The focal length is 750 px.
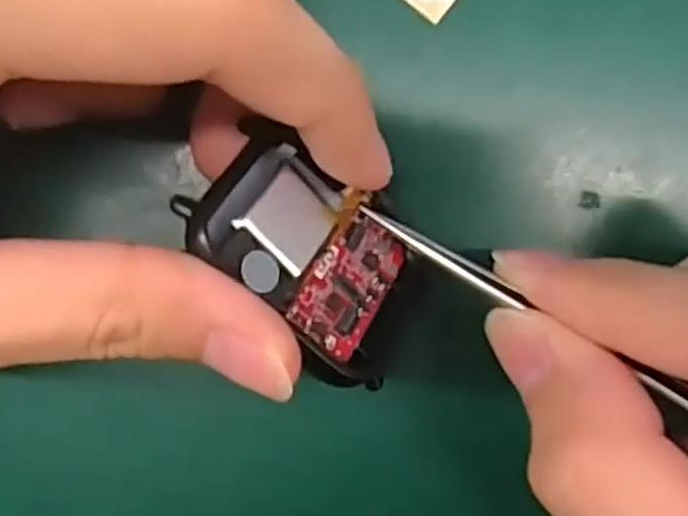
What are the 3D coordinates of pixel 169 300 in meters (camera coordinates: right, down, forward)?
(-0.027, 0.007, 0.115)

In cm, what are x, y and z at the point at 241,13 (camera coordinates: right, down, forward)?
(-1.4, -3.2, 9.8)

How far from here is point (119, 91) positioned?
13.8 cm

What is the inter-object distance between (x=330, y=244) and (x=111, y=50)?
2.34 inches

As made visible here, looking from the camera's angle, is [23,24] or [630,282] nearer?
[23,24]

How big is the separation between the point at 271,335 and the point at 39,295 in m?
0.04

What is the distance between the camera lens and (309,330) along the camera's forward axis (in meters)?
0.13

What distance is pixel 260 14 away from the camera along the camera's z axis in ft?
0.33

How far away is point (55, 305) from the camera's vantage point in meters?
0.11

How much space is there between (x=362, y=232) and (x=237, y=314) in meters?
0.04

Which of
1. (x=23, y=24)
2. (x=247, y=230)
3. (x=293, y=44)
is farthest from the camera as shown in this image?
(x=247, y=230)

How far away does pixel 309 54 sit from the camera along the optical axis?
10.9 cm

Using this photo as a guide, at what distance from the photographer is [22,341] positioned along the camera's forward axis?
0.364ft

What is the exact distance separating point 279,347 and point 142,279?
0.079 feet

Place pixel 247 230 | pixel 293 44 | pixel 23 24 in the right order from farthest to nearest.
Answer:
pixel 247 230 → pixel 293 44 → pixel 23 24

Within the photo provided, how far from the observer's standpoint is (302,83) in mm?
110

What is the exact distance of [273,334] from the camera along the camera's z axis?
11.9 centimetres

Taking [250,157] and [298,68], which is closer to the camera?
[298,68]

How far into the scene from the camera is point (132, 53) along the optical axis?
3.66 inches

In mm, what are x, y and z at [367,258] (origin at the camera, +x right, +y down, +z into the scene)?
(4, 0, 143)

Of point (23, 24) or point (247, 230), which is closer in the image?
point (23, 24)

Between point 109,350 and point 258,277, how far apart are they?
2.7cm
